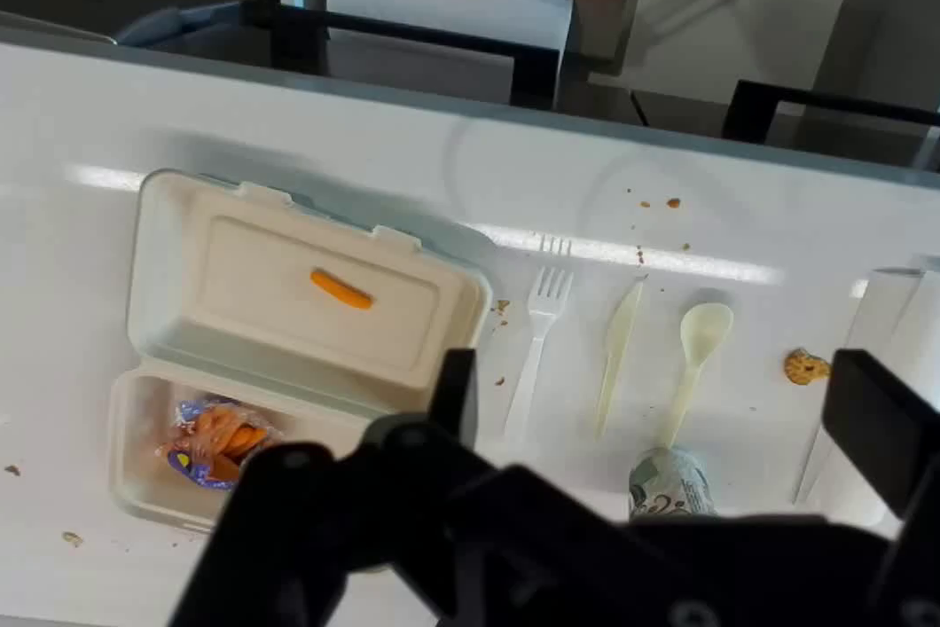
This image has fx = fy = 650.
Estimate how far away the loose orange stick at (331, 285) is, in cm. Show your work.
True span: about 4.7 cm
Edges: (310, 274), (370, 306)
Apparent span = sqrt((370 - 310)^2 + (306 - 274)^2) = 68 px
Distance from the camera = focal length * true span / apparent span = 650 * 4.7 / 68 = 44.9 cm
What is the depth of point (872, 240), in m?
0.438
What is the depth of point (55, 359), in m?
0.507
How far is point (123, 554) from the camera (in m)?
0.623
